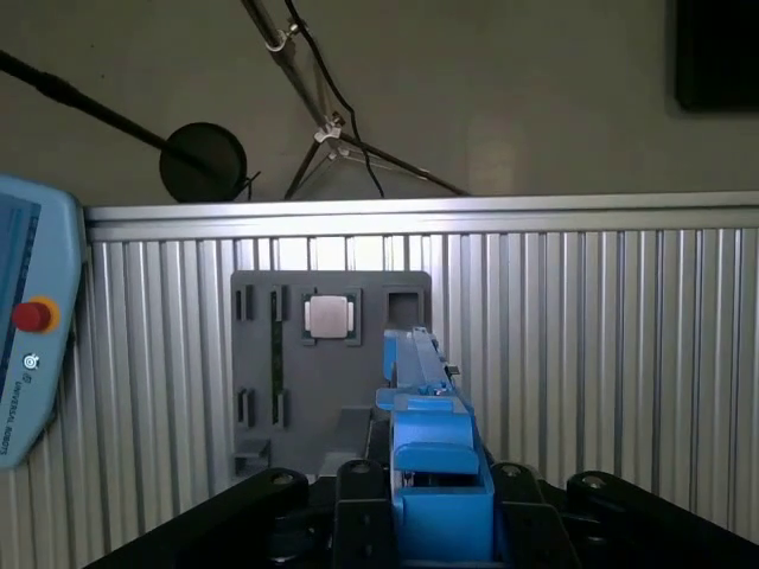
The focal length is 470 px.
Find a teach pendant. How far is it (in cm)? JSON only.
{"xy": [24, 332], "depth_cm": 46.3}
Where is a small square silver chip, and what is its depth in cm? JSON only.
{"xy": [329, 317], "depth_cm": 46.9}
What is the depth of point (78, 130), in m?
1.281
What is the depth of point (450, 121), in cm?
125.8
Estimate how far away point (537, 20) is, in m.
1.258
